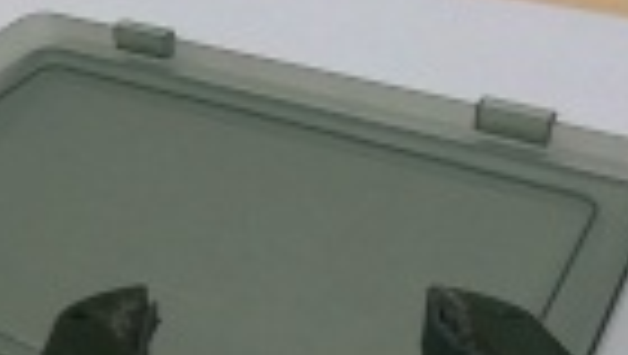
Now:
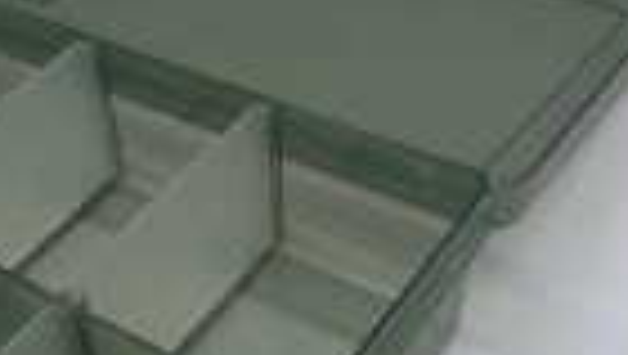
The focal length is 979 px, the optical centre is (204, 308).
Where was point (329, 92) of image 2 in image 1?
[262, 336]
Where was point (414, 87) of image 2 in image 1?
[361, 324]
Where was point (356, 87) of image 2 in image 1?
[293, 328]
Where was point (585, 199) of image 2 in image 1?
out of view
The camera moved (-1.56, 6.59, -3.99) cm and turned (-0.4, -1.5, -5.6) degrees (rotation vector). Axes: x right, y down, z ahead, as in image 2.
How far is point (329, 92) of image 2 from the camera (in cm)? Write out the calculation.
Match in image 1: (262, 336)
Lens distortion: small
Without the rotation = (262, 336) rotated by (0.4, 1.5, 5.6) degrees = (285, 336)
Parallax in y = 336 − 92 = 244 px
Pixels from centre = 336 − 308 = 28 px
Depth = (focal length × move down − pixels from centre × move ahead) ÷ parallax = (979 × 6.59 − 28 × (-3.99)) ÷ 244 = (6451.61 − (-111.72)) ÷ 244 = 6563.33 ÷ 244 = 26.9 cm
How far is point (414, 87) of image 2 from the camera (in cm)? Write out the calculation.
Match in image 1: (361, 324)
Lens distortion: small
Without the rotation = (361, 324) rotated by (0.4, 1.5, 5.6) degrees = (385, 334)
Parallax in y = 334 − 87 = 247 px
Pixels from centre = 334 − 308 = 26 px
Depth = (focal length × move down − pixels from centre × move ahead) ÷ parallax = (979 × 6.59 − 26 × (-3.99)) ÷ 247 = (6451.61 − (-103.74)) ÷ 247 = 6555.35 ÷ 247 = 26.5 cm
